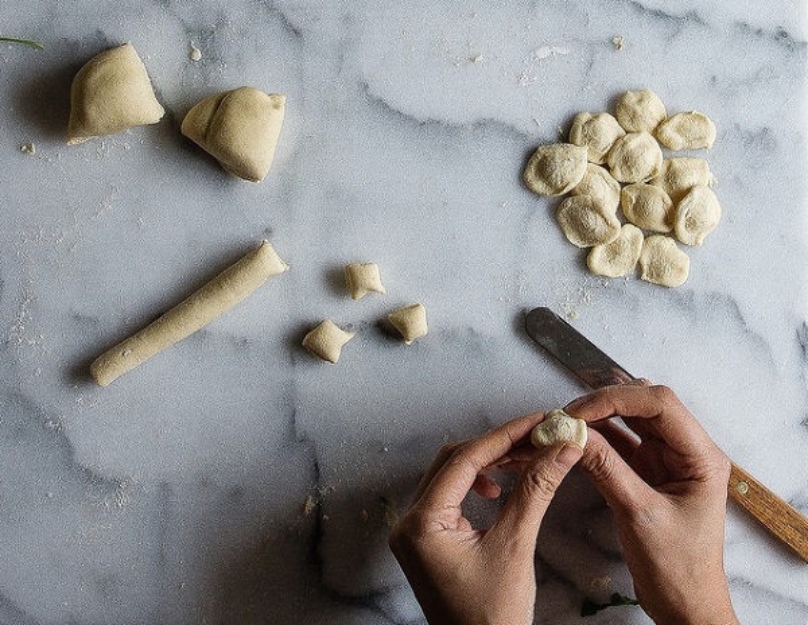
The camera sees the metal blade located at (x=574, y=349) at a depth of 30.6 inches.
The breadth of the metal blade located at (x=574, y=349) is about 0.7 inches.
The dough ball located at (x=239, y=129) appears at a camera distance of 29.2 inches.
The estimated width of the rolled dough rope located at (x=190, y=313) is 0.6 inches.
